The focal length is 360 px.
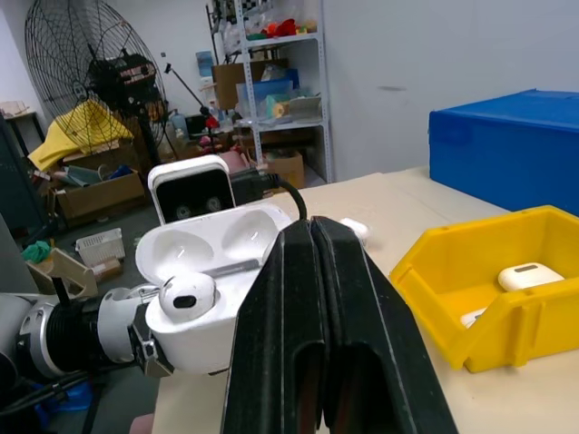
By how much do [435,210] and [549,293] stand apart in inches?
13.48

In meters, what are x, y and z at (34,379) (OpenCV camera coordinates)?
(-0.198, 0.126, 0.272)

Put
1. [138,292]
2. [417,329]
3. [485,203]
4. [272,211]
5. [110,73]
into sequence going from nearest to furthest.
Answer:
[417,329] < [272,211] < [138,292] < [485,203] < [110,73]

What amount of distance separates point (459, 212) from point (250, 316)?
0.581 m

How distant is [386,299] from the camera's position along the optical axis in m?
0.065

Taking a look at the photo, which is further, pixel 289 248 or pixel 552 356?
pixel 552 356

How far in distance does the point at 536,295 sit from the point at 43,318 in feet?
1.210

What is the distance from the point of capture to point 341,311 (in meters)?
0.061

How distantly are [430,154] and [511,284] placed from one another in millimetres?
395

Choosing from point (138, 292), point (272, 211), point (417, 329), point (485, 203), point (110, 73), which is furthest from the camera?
point (110, 73)

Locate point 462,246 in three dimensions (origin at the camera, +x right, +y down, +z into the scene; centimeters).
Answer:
(17.8, 3.0, 36.7)

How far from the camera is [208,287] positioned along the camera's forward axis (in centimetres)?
12.0

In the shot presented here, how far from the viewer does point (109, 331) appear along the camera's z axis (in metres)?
0.264

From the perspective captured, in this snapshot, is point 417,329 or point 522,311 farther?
point 522,311

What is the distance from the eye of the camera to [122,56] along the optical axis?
1.182 metres

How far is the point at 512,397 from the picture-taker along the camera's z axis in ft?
0.890

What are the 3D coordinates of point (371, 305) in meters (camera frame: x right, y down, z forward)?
(0.015, 0.016, 0.063)

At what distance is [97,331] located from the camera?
0.870 ft

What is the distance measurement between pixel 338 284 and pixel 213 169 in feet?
0.522

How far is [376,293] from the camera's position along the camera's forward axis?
0.066m

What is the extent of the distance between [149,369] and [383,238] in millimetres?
436

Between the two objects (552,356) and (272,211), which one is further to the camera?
(552,356)

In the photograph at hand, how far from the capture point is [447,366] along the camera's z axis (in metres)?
0.302
